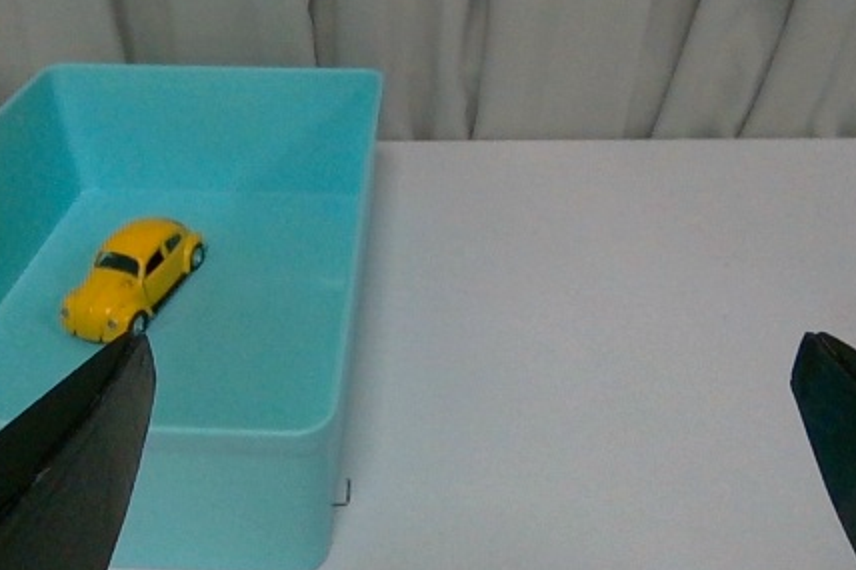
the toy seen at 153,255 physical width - 46 millimeters
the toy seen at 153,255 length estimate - 86 millimeters
